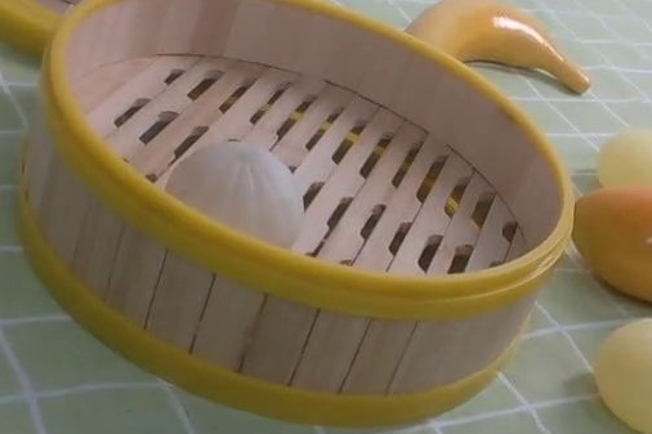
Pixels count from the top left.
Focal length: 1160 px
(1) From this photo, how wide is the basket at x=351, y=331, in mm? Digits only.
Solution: 188
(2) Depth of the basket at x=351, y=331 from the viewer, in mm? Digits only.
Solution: 384
